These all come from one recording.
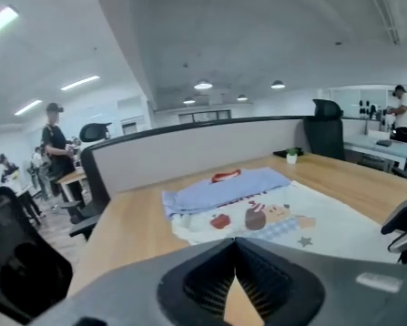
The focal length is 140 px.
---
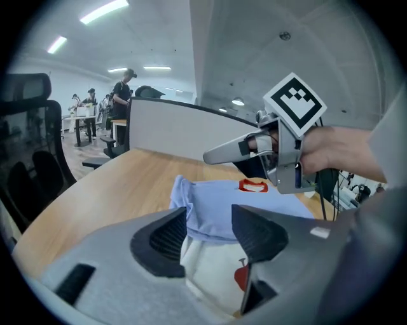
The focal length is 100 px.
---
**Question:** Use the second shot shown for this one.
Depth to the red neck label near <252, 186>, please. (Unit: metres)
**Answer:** 0.34 meters

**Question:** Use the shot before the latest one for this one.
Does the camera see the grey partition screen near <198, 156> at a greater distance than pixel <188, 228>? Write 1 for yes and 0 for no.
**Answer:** 1

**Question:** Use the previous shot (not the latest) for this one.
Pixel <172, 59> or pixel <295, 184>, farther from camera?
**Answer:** pixel <172, 59>

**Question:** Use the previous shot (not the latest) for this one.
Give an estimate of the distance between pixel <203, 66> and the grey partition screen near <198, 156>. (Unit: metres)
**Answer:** 5.36 meters

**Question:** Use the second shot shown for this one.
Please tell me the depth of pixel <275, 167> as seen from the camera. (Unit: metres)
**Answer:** 0.12 meters

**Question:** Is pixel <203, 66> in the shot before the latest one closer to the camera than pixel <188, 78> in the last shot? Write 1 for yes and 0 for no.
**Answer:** 0

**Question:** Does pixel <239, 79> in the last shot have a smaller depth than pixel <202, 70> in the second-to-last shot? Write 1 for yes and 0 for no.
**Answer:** 1

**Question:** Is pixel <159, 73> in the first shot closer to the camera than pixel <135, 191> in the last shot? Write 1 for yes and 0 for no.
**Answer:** 0

